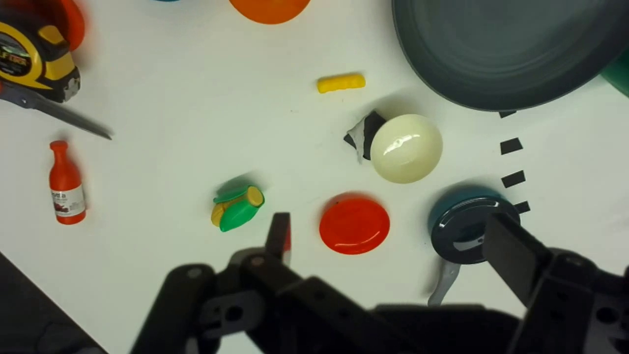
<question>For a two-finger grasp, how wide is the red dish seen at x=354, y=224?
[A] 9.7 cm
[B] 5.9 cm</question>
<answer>[A] 9.7 cm</answer>
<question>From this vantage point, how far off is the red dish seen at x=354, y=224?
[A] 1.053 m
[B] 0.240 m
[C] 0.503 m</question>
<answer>[C] 0.503 m</answer>
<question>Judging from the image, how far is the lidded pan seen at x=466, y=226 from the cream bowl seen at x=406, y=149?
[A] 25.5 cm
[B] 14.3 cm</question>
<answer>[B] 14.3 cm</answer>
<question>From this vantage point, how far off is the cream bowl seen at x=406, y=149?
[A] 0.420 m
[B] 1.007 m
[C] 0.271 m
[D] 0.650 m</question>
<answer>[A] 0.420 m</answer>
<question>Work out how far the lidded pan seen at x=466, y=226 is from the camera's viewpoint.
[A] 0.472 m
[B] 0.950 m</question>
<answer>[A] 0.472 m</answer>
